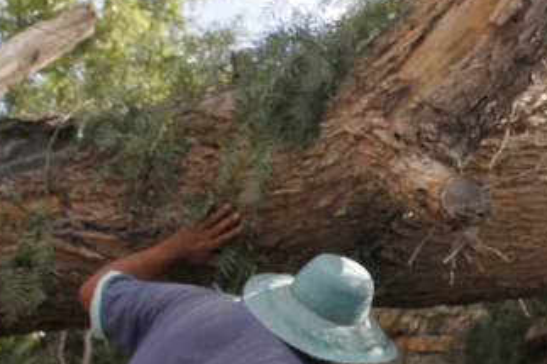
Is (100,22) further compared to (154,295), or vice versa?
(100,22)

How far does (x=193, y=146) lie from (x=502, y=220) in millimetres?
1054

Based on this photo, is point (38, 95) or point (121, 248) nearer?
point (121, 248)

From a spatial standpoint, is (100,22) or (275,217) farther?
(100,22)

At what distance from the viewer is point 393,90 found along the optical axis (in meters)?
3.80

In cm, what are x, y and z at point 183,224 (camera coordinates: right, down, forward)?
(-29, 14, 400)

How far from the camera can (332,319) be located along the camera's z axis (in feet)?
10.7

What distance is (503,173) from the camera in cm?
408

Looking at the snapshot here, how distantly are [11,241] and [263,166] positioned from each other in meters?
0.94

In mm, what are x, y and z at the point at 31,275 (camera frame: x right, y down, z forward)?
(-794, 308, 4103)

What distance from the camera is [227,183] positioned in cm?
399

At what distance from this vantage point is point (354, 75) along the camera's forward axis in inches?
154

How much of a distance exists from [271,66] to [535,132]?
0.93m

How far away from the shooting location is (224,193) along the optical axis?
401 cm

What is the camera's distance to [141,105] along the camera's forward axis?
429cm

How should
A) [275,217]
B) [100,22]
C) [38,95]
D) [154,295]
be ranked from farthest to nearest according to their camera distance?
[100,22], [38,95], [275,217], [154,295]

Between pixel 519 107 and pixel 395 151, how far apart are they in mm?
795

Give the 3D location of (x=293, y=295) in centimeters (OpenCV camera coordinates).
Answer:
(6, 31, 333)

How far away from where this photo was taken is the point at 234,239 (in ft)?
13.2

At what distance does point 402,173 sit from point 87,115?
49.3 inches

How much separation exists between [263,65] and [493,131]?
82 centimetres

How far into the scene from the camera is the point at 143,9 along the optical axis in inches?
542

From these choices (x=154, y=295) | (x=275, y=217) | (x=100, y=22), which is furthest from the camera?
(x=100, y=22)
